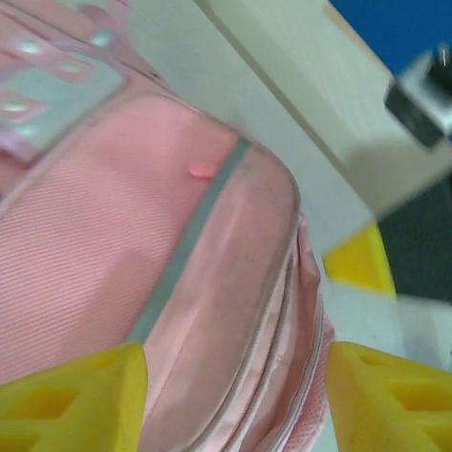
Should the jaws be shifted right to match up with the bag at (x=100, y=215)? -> Nope.
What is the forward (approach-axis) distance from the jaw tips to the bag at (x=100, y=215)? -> 12.3 centimeters.
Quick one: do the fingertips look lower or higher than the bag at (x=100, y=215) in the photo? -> Lower.
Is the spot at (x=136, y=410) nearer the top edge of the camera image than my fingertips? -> Nope.
